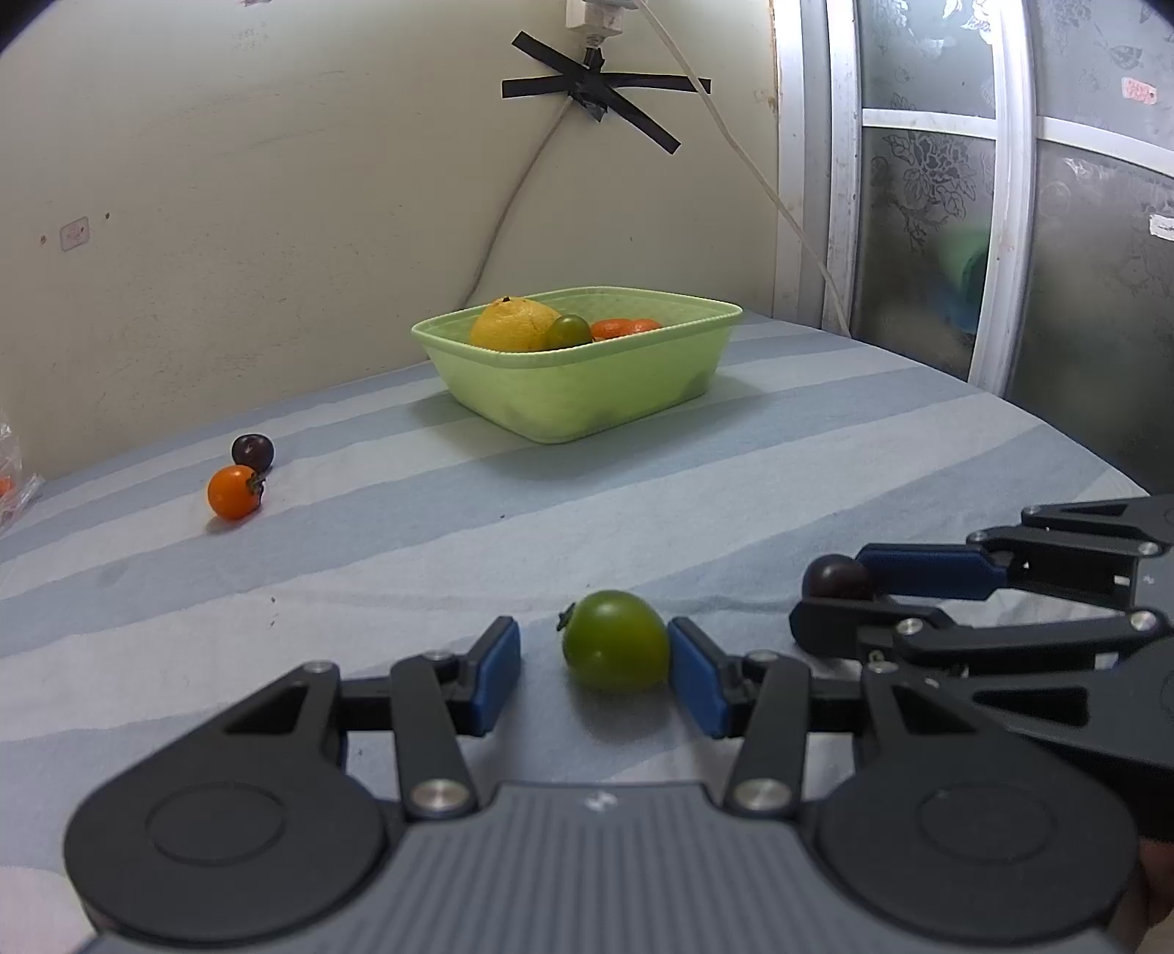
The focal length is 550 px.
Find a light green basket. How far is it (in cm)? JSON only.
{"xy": [587, 381], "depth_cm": 26.3}
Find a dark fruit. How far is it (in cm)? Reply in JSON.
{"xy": [252, 449], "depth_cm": 26.9}
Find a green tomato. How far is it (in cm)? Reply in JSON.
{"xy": [615, 640], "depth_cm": 13.4}
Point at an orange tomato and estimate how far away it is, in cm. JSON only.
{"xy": [233, 492], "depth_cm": 22.8}
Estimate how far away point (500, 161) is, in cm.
42.1
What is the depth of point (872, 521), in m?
0.214
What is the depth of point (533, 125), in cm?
41.5
